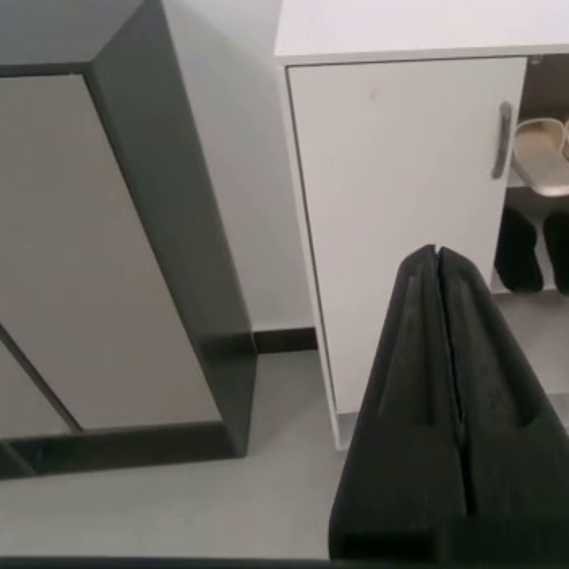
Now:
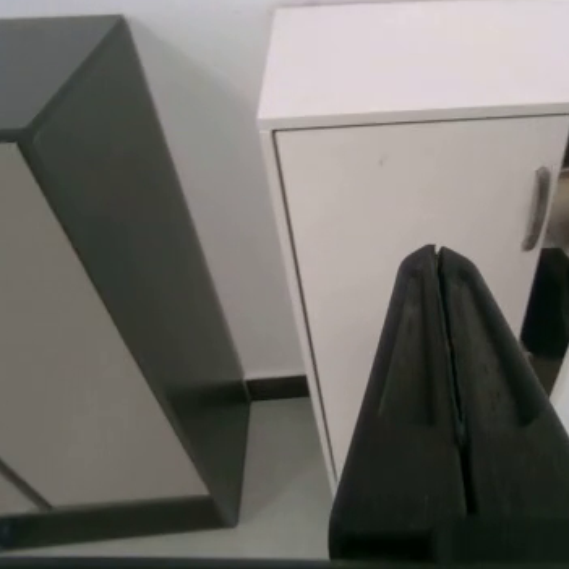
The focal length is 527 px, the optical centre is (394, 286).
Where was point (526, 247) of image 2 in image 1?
[493, 175]
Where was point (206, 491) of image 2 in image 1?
[219, 417]
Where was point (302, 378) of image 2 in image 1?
[309, 329]
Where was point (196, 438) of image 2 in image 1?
[213, 365]
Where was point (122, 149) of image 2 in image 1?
[156, 99]
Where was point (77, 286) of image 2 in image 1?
[120, 206]
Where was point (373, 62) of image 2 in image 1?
[367, 19]
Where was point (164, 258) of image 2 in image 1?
[187, 201]
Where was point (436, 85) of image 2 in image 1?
[418, 34]
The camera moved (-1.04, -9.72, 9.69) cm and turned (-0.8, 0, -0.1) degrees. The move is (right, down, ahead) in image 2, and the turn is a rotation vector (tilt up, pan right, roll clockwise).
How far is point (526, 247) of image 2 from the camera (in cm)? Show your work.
Same point in image 1: (493, 175)
Lens distortion: small
With the camera's turn undone = (493, 175) rotated by (0.8, 0, 0.1) degrees = (494, 167)
Disparity in y = 167 - 247 = -80 px
Pixels from centre = 167 - 286 = -119 px
Depth = (focal length * move down - pixels from centre * move ahead) / disparity = (527 * (-9.72) - (-119) * 9.69) / (-80) = (-5122.44 - (-1153.11)) / (-80) = -3969.33 / (-80) = 49.6 cm
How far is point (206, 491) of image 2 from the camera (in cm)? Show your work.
Same point in image 1: (219, 417)
Lens distortion: small
With the camera's turn undone = (219, 417) rotated by (0.8, 0, 0.1) degrees = (219, 409)
Disparity in y = 409 - 491 = -82 px
Pixels from centre = 409 - 286 = 123 px
Depth = (focal length * move down - pixels from centre * move ahead) / disparity = (527 * (-9.72) - 123 * 9.69) / (-82) = (-5122.44 - 1191.87) / (-82) = -6314.31 / (-82) = 77.0 cm
